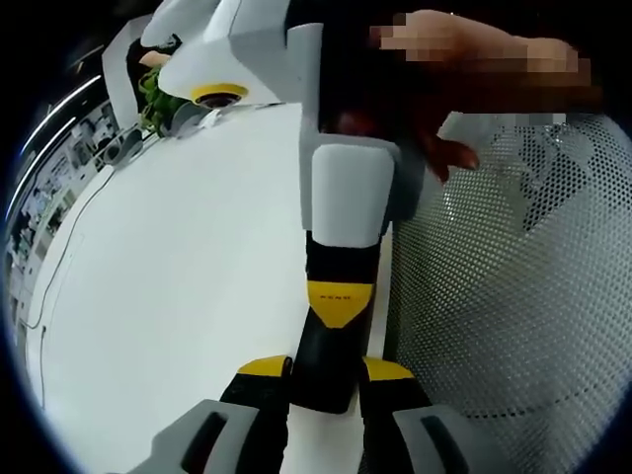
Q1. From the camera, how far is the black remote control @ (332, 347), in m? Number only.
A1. 0.108

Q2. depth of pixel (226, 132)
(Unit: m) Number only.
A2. 0.341

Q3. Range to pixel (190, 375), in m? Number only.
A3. 0.107

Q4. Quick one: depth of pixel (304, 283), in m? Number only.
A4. 0.151

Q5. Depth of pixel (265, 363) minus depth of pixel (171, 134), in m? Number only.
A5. -0.287

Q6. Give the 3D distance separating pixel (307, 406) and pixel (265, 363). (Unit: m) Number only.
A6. 0.036

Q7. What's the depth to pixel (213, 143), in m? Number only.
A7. 0.314

